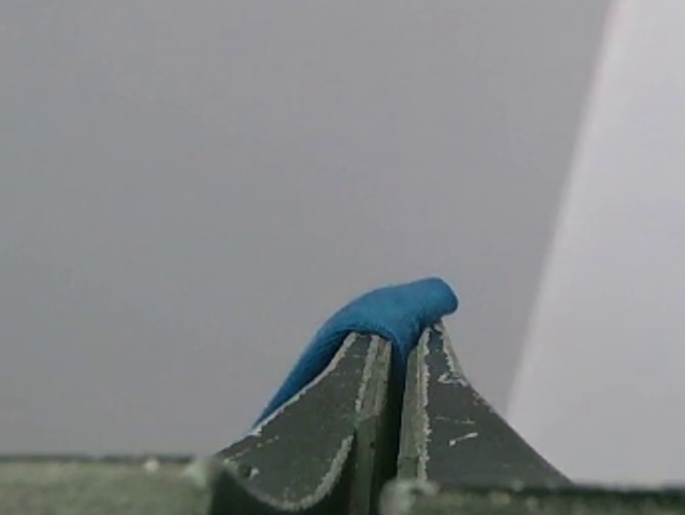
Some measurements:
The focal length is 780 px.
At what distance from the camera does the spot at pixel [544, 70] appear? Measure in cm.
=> 82.6cm
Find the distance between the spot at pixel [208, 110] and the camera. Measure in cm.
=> 66.9cm
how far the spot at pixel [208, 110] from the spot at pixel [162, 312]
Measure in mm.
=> 182mm
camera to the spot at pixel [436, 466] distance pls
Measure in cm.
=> 7.9cm
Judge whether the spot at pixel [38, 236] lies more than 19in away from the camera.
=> yes
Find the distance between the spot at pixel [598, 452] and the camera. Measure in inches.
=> 34.5in
